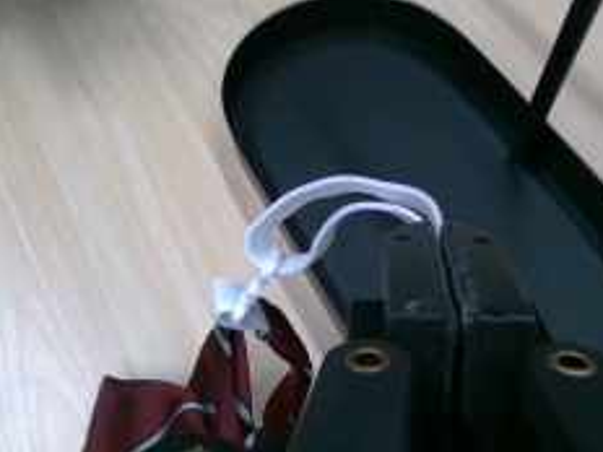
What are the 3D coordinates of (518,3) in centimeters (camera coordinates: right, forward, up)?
(15.7, 39.2, 16.2)

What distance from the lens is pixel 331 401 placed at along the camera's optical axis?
0.207ft

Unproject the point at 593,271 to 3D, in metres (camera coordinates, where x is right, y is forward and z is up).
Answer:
(0.157, 0.285, -0.024)

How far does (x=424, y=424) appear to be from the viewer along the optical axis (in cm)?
7.5

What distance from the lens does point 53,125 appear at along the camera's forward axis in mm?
354

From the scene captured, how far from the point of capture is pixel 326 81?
0.359 metres

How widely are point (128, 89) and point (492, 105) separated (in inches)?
8.85

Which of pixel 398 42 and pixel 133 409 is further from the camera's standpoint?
pixel 398 42

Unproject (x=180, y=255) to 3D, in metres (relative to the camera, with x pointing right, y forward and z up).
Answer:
(-0.062, 0.307, -0.016)

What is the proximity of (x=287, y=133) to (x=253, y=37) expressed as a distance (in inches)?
2.45

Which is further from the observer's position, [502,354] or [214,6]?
[214,6]

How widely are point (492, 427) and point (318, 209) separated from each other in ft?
0.800

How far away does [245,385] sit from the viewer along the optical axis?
263 mm

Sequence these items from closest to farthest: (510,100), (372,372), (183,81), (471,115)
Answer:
(372,372) → (510,100) → (471,115) → (183,81)

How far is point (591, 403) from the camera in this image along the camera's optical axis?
5.8 cm

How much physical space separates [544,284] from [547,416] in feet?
0.807

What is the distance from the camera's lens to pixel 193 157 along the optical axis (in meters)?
0.338

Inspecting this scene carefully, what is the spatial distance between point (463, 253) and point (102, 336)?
0.778 feet

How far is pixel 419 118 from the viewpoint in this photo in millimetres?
341

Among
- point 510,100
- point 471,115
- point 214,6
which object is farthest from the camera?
point 214,6

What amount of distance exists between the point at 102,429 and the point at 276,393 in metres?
0.077

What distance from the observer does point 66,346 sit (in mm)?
287

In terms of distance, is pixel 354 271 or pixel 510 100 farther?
pixel 510 100
